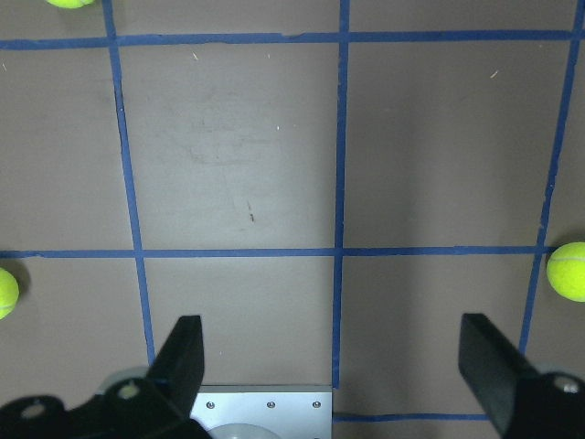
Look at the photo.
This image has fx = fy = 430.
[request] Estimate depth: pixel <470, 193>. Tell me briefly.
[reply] The depth of pixel <470, 193> is 49.0 cm.
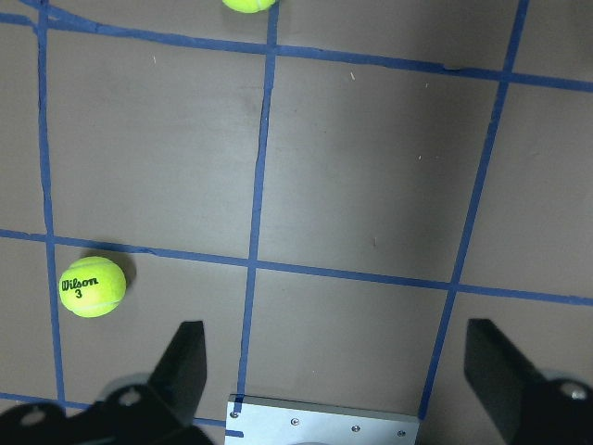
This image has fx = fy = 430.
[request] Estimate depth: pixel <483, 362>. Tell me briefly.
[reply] The depth of pixel <483, 362> is 13.0 cm.
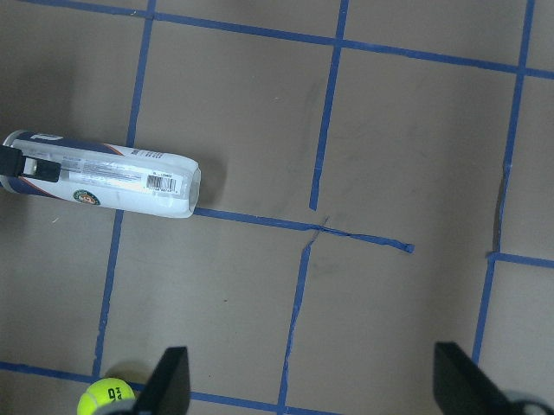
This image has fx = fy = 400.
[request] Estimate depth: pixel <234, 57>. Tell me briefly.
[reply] The depth of pixel <234, 57> is 51.3 cm.
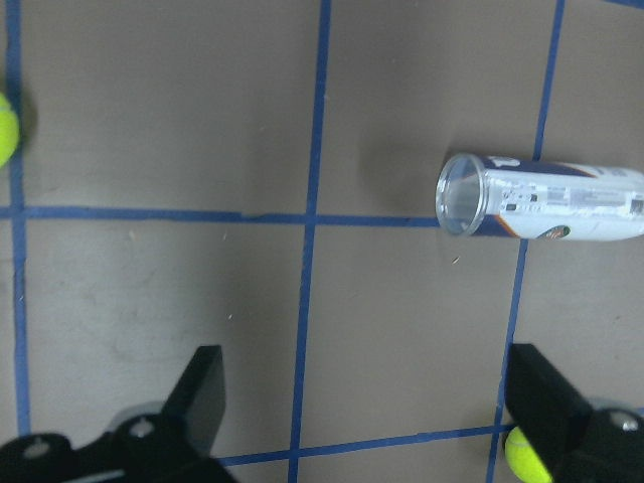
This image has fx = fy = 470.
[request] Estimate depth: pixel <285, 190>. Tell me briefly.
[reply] The depth of pixel <285, 190> is 42.8 cm.
